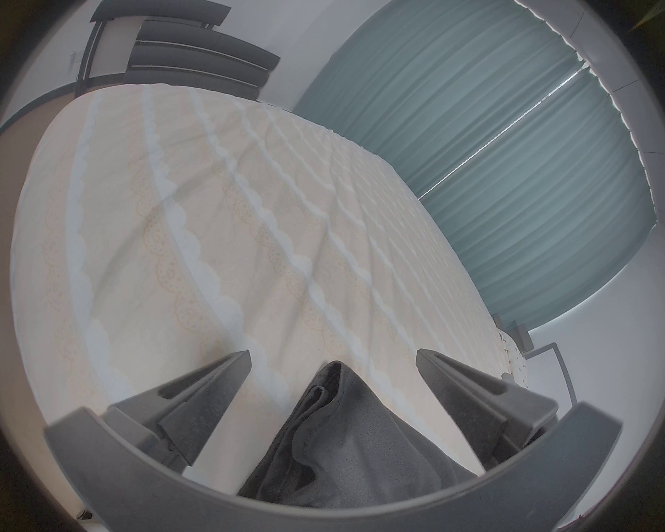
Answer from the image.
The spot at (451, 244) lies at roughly fifty-four inches from the camera.
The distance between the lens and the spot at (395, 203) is twenty-one inches.
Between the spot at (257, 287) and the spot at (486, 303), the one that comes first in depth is the spot at (257, 287).
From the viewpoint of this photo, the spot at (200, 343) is three inches away.
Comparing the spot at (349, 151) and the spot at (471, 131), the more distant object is the spot at (471, 131).
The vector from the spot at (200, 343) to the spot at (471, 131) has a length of seventy inches.
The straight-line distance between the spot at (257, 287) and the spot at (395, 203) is twenty-one inches.
